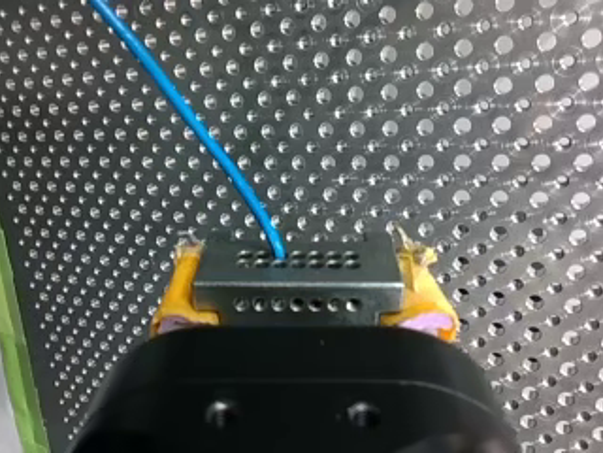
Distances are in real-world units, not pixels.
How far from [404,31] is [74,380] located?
425mm

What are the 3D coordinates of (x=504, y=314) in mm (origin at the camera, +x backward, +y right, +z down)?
(-333, 119, 52)

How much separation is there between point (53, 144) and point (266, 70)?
198 mm

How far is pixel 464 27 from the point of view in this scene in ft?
0.969

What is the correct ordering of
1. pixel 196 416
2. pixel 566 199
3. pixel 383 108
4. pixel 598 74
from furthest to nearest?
pixel 383 108 > pixel 566 199 > pixel 598 74 > pixel 196 416

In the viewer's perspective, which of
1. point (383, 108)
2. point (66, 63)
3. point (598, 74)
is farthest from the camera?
point (66, 63)

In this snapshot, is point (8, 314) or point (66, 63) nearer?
point (66, 63)

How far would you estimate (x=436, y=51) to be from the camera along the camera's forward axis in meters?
0.304

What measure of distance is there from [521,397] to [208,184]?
244 millimetres

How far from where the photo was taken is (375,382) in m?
0.079

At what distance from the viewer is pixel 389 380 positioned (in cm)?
7.9

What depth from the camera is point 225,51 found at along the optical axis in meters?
0.355

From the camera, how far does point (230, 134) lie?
37.2 centimetres

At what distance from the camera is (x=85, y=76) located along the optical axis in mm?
409

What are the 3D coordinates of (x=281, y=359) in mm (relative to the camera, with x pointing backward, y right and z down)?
(-83, -3, 20)

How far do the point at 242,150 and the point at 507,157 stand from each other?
0.165m

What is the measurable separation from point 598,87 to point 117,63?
300mm

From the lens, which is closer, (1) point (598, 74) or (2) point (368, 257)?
(2) point (368, 257)

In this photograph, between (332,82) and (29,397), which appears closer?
(332,82)

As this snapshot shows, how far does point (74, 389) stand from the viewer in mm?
530

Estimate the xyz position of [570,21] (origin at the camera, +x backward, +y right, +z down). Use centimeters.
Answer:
(-27.6, 12.9, -9.8)

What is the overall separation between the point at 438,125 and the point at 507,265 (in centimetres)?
8.9

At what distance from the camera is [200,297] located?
118 mm
